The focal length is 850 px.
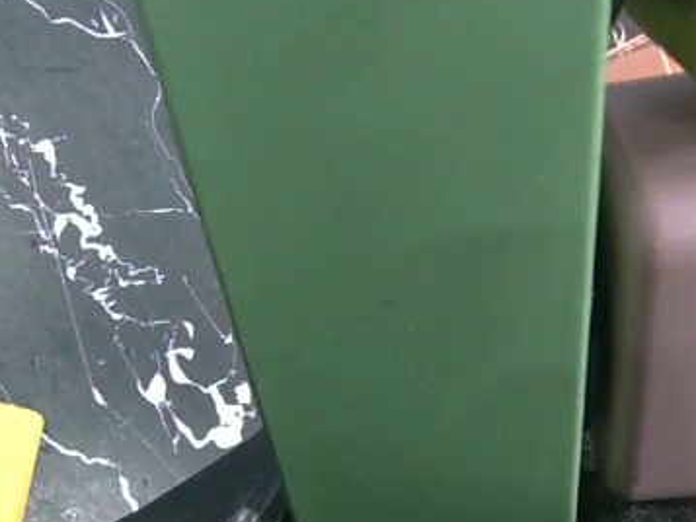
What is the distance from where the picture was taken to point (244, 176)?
0.062 metres

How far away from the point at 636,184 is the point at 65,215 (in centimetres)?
23.3

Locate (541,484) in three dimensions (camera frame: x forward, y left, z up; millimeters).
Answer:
(83, -20, -23)

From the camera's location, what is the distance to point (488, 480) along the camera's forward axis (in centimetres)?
8.3

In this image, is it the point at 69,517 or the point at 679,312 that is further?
the point at 69,517

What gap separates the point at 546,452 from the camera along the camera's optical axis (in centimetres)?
8.0

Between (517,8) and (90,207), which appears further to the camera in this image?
(90,207)

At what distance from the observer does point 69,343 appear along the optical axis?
26.5cm

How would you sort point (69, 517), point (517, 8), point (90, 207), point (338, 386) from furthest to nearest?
1. point (90, 207)
2. point (69, 517)
3. point (338, 386)
4. point (517, 8)

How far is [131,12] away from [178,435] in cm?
14.5

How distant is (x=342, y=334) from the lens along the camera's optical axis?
0.071 m

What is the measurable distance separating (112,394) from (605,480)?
0.684 feet

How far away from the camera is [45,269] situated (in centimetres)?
26.6

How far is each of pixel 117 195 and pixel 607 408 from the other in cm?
23.0

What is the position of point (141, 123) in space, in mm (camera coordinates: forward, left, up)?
(298, 68, 46)

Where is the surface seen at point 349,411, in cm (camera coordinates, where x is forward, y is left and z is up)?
(7.7, 0.0, -1.4)

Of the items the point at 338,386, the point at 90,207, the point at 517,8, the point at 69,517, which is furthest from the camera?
the point at 90,207

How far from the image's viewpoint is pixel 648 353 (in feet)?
0.240

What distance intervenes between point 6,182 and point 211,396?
9.3 centimetres

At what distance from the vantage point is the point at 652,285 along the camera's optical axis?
0.068m

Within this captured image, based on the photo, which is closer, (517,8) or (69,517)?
(517,8)

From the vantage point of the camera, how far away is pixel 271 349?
72 millimetres

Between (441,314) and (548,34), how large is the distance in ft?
0.083
